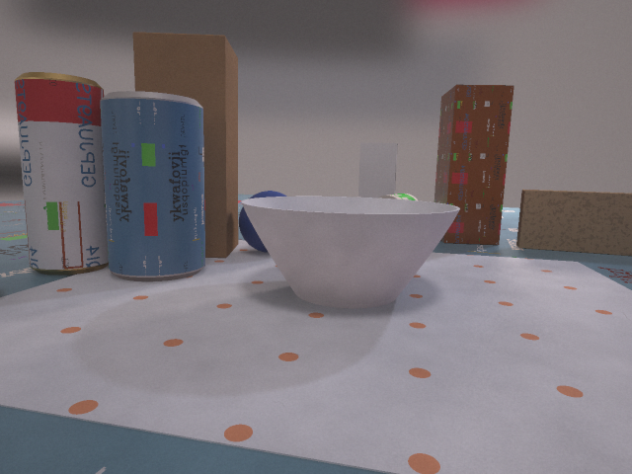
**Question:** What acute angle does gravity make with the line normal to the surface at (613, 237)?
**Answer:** approximately 90°

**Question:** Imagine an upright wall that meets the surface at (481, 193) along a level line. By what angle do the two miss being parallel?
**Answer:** approximately 0°

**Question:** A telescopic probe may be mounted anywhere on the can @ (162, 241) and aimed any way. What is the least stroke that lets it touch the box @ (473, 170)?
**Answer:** approximately 27cm

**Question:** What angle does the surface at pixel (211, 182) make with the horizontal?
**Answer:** approximately 90°

